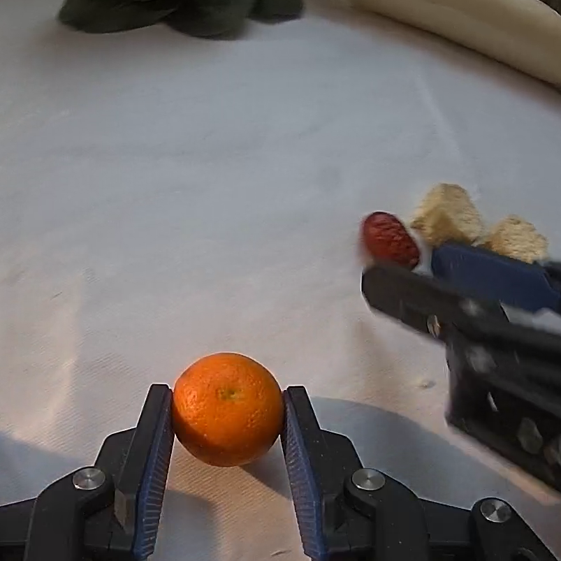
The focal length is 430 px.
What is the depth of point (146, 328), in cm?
15.0
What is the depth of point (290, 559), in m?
0.122
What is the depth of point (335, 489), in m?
0.079
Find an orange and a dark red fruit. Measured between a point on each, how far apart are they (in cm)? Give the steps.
Orange: at (228, 407), depth ≈ 10.7 cm
Dark red fruit: at (388, 240), depth ≈ 16.1 cm
Difference in the image plane ≈ 8.1 cm
Depth difference = 16.1 - 10.7 = 5.4 cm
Total distance = √(difference in the image plane² + depth difference²) = √(8.1² + 5.4²) = 9.7 cm
